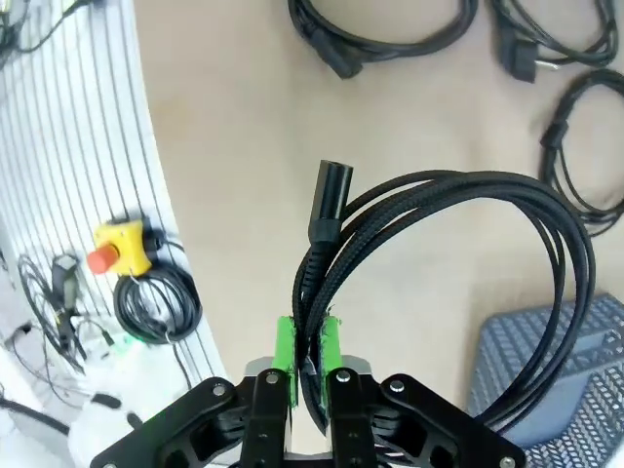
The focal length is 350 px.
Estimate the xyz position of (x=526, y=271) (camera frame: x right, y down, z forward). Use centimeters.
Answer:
(22.8, 3.0, 32.2)

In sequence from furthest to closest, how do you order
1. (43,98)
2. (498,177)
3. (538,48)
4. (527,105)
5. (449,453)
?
(43,98) > (527,105) > (538,48) > (498,177) > (449,453)

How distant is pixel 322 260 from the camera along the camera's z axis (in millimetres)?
133

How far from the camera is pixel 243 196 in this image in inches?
12.69

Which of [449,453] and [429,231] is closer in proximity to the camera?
[449,453]

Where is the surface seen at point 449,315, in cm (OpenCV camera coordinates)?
(14.8, 7.7, 35.0)

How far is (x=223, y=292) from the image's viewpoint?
365 millimetres

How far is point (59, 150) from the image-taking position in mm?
468

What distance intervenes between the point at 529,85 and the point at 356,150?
177mm

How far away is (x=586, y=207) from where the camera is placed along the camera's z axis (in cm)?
27.3

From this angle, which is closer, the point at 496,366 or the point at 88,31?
the point at 496,366

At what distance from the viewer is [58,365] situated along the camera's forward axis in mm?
664

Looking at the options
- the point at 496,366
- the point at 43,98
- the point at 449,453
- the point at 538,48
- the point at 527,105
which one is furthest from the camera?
the point at 43,98

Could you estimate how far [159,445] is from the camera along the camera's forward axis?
76 millimetres

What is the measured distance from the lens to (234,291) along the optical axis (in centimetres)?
36.3

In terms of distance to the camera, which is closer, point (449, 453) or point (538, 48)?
point (449, 453)

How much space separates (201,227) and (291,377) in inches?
10.10

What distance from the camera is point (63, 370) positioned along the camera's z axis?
668 millimetres

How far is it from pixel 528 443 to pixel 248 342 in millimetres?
473

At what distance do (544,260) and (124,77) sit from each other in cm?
58.3

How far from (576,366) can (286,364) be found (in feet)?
0.891

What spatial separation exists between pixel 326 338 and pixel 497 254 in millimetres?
263

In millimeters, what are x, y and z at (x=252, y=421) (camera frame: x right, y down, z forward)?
(-15, 47, 84)
